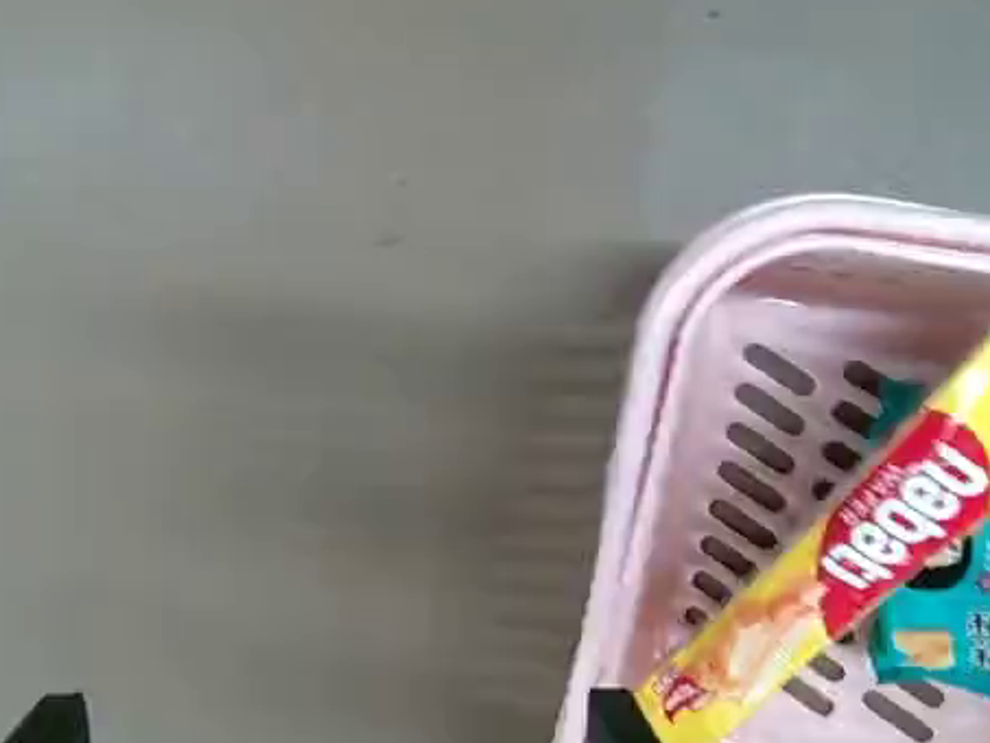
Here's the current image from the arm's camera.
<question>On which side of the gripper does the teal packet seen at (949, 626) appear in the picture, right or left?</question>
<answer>Right</answer>
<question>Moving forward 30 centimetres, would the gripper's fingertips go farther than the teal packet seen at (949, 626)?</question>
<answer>Yep</answer>
